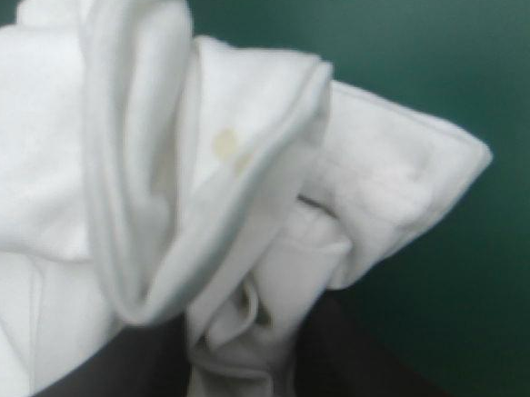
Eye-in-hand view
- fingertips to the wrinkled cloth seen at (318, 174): 48 millimetres
